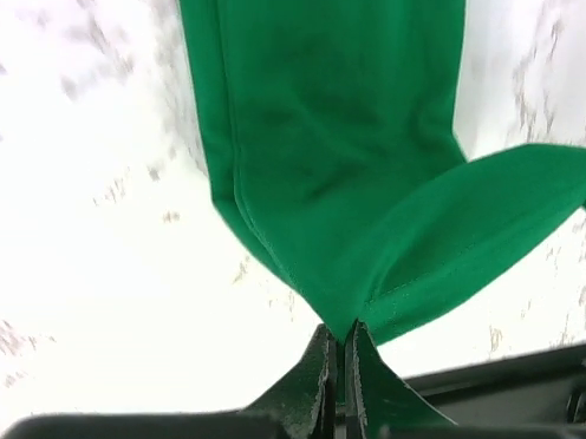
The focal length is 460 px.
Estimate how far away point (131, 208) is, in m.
0.25
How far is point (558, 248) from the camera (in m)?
0.37
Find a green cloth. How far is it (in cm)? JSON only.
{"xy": [346, 185], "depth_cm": 27.1}
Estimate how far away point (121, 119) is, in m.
0.24
